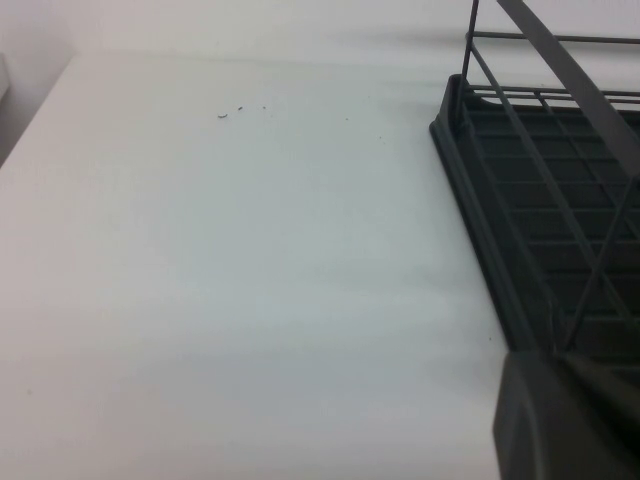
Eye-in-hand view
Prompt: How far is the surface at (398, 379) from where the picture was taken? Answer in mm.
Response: Looks like 291 millimeters.

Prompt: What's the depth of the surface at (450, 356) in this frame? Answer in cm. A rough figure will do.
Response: Roughly 30 centimeters from the viewpoint.

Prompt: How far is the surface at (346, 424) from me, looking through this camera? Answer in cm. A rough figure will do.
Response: Depth: 27 centimeters.

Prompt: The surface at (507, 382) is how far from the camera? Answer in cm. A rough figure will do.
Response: It's about 11 centimeters away.

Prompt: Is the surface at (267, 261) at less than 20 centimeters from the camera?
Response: No

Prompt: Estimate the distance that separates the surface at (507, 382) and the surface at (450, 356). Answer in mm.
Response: ~201 millimeters

